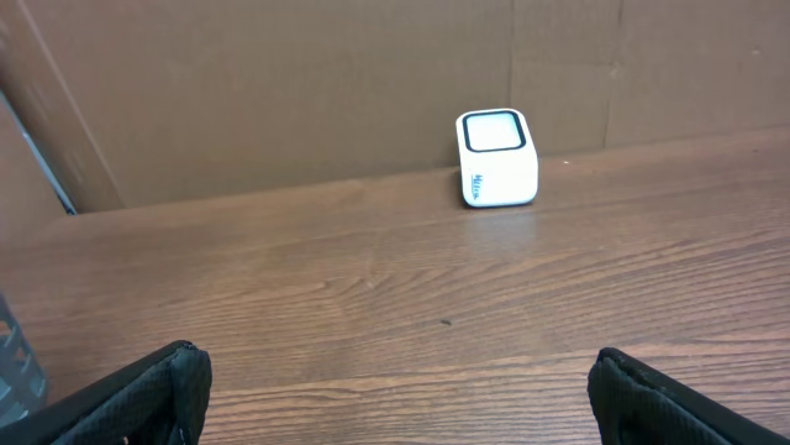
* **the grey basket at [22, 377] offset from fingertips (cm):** left 22, down 12 and forward 10
